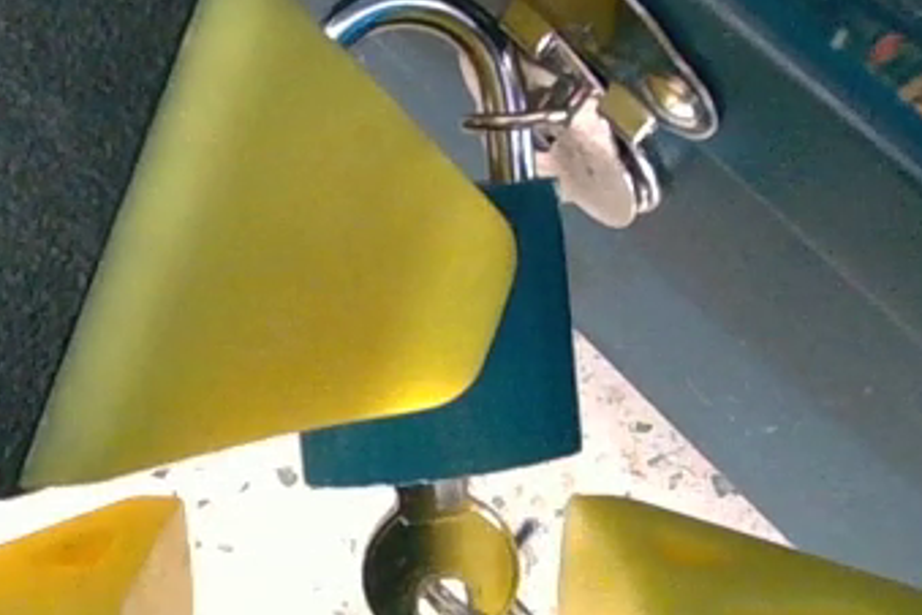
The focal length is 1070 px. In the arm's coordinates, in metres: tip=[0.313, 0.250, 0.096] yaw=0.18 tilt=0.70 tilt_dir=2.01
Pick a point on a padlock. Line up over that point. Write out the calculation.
Padlock: at (512, 420)
Going straight down, the gripper lands at: (377, 545)
Gap right in the picture ~ 0.012 m
Gap up in the picture ~ 0.011 m
Picture right, in the arm's axes = (cos(yaw), sin(yaw)) = (cos(0.18), sin(0.18)) = (0.984, 0.179)
Picture up, in the arm's axes = (-sin(yaw), cos(yaw)) = (-0.179, 0.984)
Move = gap right * picture right + gap up * picture up = 0.012 * (0.984, 0.179) + 0.011 * (-0.179, 0.984) = (0.010, 0.013) m
New position = tip + move = (0.313, 0.250) + (0.010, 0.013) = (0.323, 0.263) m
Length of the move = sqrt(0.010**2 + 0.013**2) = 0.016 m
Lined up to begin with (within 0.02 m)? 0.016 < 0.02, so yes
